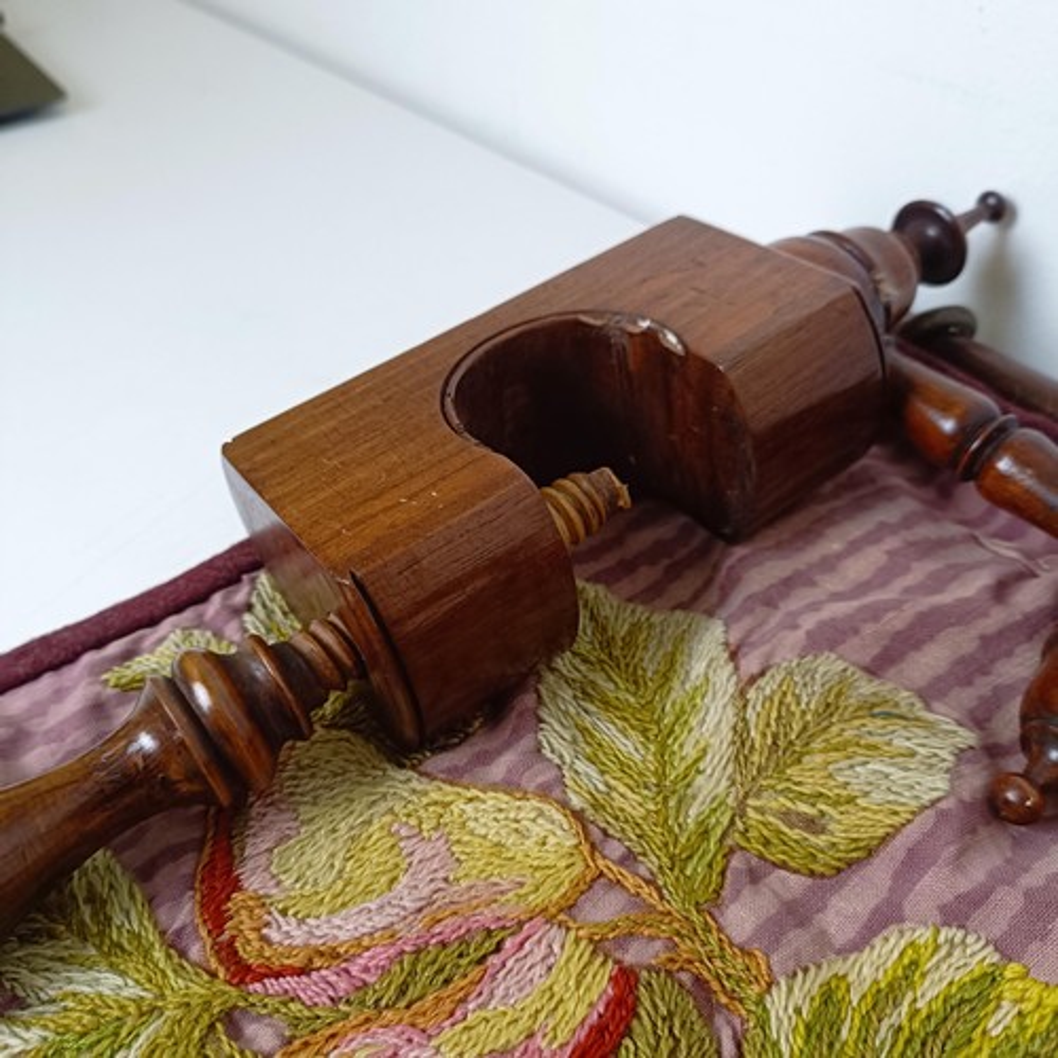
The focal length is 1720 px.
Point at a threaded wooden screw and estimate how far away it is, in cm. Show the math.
Position in the image: (585, 502)
Endpoints: (553, 517), (623, 483)
Size in pixels = sqrt((623 - 553)**2 + (517 - 483)**2) = 78 px
Actual size ~ 1.3 cm
Distance from the camera = focal length * actual size / size in pixels = 1720 * 1.3 / 78 = 28.7 cm
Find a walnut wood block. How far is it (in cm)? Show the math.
Position in the image: (542, 409)
Endpoints: (282, 587), (860, 301)
Size in pixels = sqrt((860 - 282)**2 + (587 - 301)**2) = 645 px
Actual size ~ 10.9 cm
Distance from the camera = focal length * actual size / size in pixels = 1720 * 10.9 / 645 = 29.1 cm
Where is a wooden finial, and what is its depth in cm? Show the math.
Position in the image: (944, 233)
Endpoints: (915, 252), (1001, 197)
Size in pixels = sqrt((1001 - 915)**2 + (252 - 197)**2) = 102 px
Actual size ~ 2.0 cm
Distance from the camera = focal length * actual size / size in pixels = 1720 * 2.0 / 102 = 33.7 cm
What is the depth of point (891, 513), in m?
0.321
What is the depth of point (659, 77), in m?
0.402
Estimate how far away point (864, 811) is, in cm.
26.6
